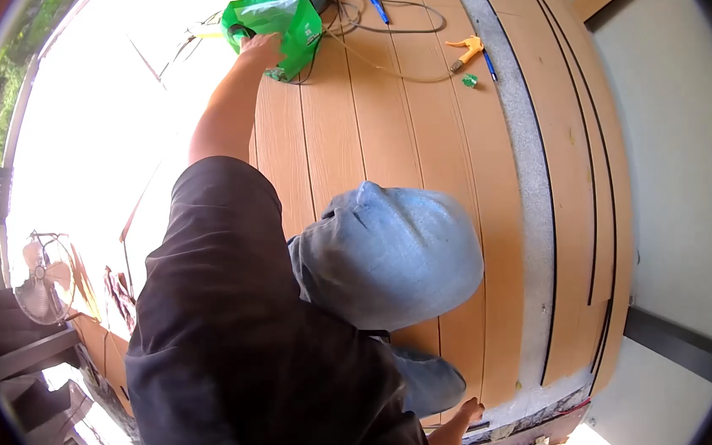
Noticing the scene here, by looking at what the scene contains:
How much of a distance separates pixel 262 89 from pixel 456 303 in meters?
0.79

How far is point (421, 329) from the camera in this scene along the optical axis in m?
0.72

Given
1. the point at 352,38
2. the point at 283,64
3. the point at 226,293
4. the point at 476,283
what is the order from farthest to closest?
1. the point at 352,38
2. the point at 283,64
3. the point at 476,283
4. the point at 226,293

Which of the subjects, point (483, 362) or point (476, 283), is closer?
point (476, 283)

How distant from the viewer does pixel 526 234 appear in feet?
2.30

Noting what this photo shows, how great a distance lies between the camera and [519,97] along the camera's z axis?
2.231 ft

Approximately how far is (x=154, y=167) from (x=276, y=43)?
671 mm

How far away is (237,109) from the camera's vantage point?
1.018 ft

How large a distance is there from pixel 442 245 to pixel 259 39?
0.52 metres

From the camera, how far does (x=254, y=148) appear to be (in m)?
0.71

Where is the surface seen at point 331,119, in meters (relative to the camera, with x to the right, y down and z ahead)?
(-0.070, -0.290, 0.693)

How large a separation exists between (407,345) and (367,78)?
31.88 inches

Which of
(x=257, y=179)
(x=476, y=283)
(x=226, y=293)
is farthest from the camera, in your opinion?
(x=257, y=179)

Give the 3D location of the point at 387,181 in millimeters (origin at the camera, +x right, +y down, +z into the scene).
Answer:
(86, -109, 696)

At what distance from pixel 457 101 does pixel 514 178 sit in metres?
0.29

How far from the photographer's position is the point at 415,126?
26.96 inches

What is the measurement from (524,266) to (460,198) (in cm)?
32.7

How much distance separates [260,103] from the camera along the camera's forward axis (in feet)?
2.32

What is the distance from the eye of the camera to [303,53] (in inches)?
24.24

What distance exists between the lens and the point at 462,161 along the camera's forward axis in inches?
26.87

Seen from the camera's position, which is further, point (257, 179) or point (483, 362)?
point (483, 362)

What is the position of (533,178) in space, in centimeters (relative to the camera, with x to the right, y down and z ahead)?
(57.8, -14.1, 69.7)
